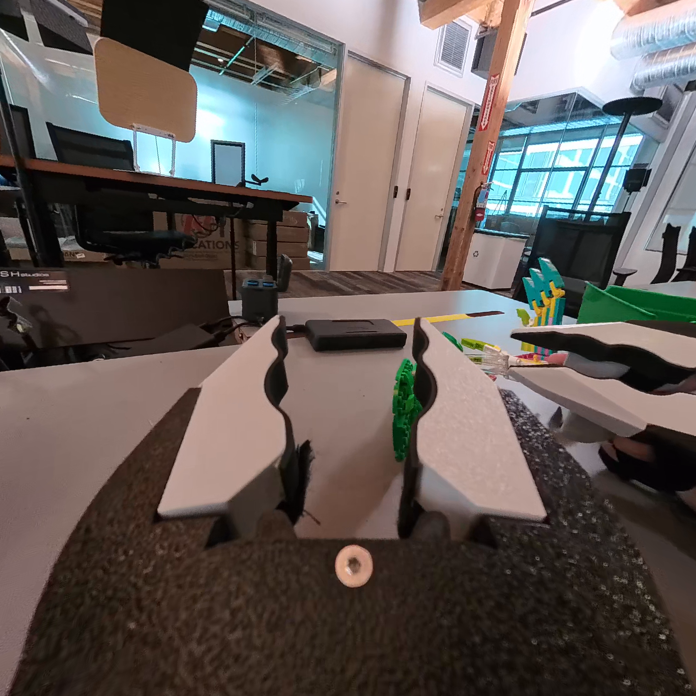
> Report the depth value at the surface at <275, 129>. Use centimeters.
~342.0 cm.
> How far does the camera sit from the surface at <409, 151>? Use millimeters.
~4240 mm.
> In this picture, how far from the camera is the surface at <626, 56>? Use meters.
~3.595 m.
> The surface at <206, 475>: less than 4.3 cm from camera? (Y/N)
N.
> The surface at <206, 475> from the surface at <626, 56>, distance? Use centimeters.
~589.3 cm.
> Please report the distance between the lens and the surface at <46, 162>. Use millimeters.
~1062 mm.
